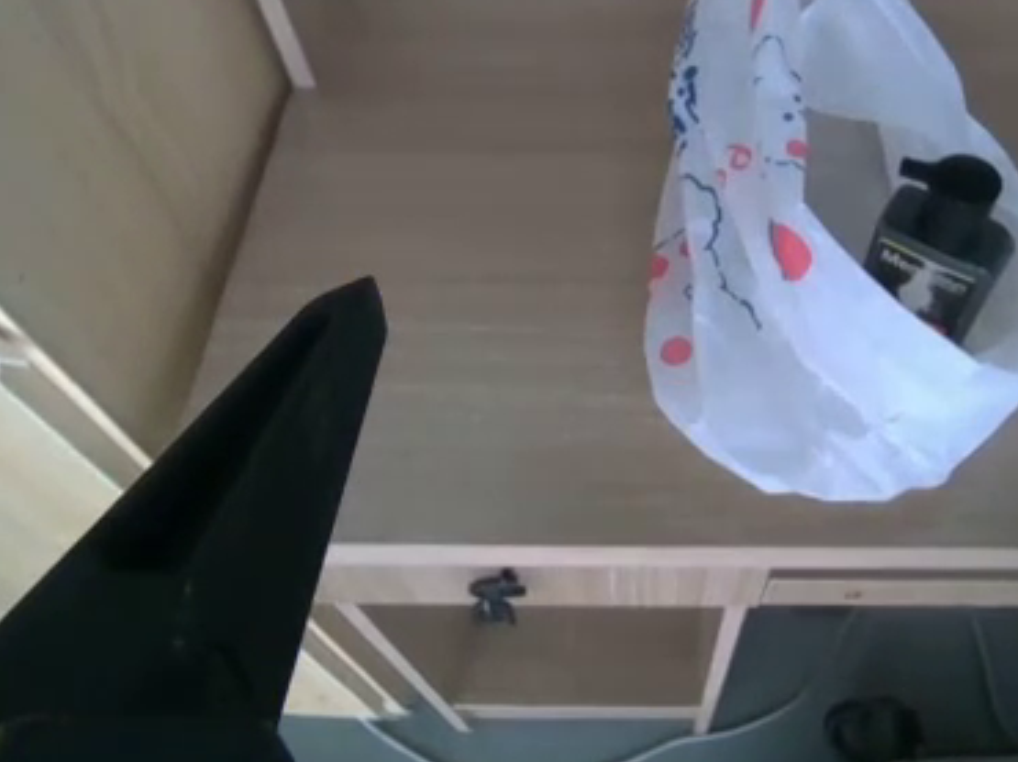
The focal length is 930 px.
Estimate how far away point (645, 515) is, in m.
0.468
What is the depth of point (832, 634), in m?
1.148
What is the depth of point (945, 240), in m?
0.433
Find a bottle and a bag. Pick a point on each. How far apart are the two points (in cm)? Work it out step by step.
Bottle: pixel (942, 246), depth ≈ 43.6 cm
Bag: pixel (826, 397), depth ≈ 43.2 cm
Gap across the image ≈ 9.0 cm
Depth gap = 43.6 − 43.2 = 0.4 cm
Straight-line distance = √(gap across the image² + depth gap²) = √(9.0² + 0.4²) = 9.0 cm
